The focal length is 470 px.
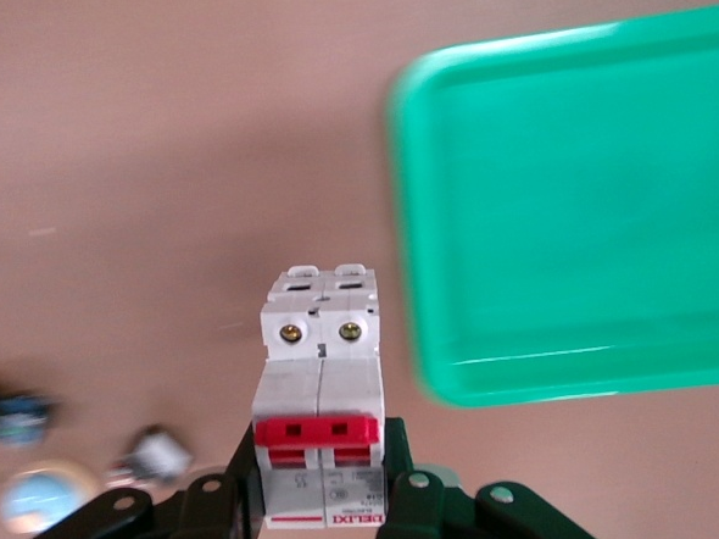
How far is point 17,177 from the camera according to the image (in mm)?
338

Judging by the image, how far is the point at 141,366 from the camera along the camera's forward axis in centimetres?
39.7

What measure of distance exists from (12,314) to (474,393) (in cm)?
37.9

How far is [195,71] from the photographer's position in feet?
1.015

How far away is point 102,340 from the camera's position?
1.275 ft

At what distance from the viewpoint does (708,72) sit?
303 millimetres

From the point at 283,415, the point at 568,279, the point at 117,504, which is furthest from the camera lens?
the point at 568,279

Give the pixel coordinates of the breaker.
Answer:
(322,390)

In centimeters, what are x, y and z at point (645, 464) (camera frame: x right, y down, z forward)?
(25.9, 17.6, 42.5)

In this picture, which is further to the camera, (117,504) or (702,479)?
(702,479)

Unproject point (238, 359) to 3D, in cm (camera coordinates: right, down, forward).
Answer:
(-10.1, 7.5, 39.2)

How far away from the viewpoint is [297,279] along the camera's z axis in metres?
0.176

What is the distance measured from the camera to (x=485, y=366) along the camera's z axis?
38.2cm

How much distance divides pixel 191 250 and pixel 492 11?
26.4cm

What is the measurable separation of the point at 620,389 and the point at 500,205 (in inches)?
6.85

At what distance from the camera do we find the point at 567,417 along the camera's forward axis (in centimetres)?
40.7

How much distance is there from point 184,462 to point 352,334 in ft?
1.154

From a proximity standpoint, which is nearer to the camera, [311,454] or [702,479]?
[311,454]

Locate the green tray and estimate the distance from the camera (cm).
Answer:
[574, 218], 34.2 cm
